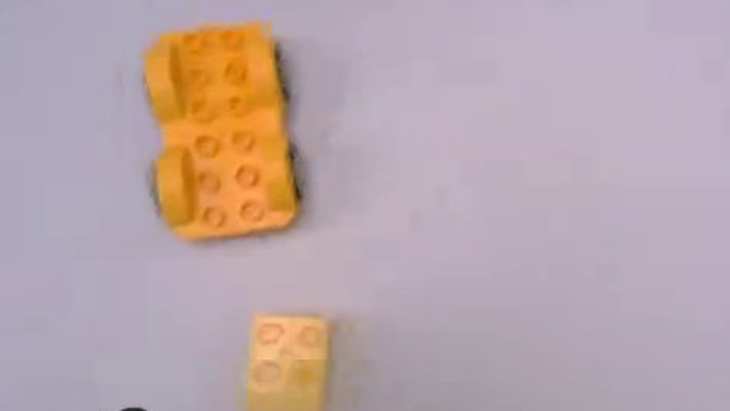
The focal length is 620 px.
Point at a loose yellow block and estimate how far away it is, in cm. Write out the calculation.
Position in the image: (286, 371)
Edge pixels: (248, 368), (329, 372)
Apparent size = sqrt((329 - 248)^2 + (372 - 368)^2) = 81 px
Actual size: about 3.3 cm
Distance = focal length * actual size / apparent size = 620 * 3.3 / 81 = 25.3 cm
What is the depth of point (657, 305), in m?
0.30
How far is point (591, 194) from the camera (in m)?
0.31
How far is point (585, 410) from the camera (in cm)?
28.8
